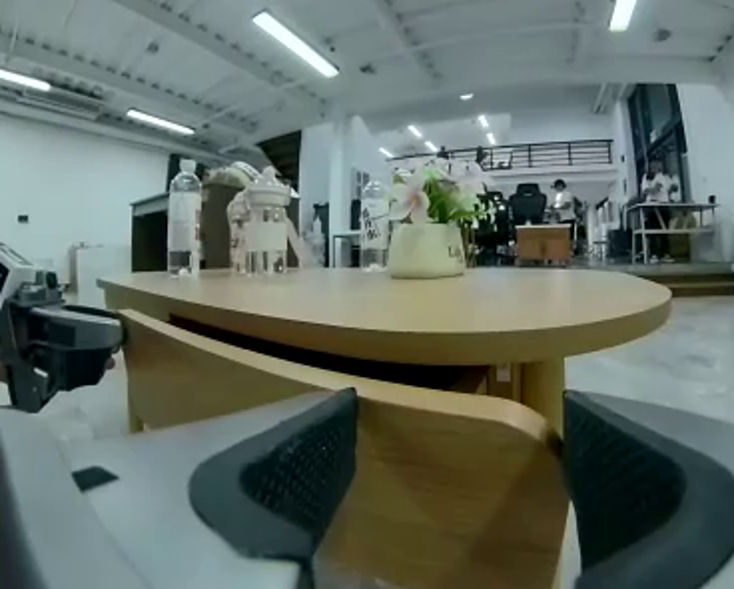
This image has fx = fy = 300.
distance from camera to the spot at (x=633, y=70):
79.7 inches
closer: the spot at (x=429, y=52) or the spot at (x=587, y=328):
the spot at (x=587, y=328)
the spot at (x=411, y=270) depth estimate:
16.4 inches
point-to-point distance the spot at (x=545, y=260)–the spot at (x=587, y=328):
127.3 inches
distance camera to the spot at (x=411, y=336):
5.3 inches
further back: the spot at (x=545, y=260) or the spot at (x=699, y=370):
the spot at (x=545, y=260)
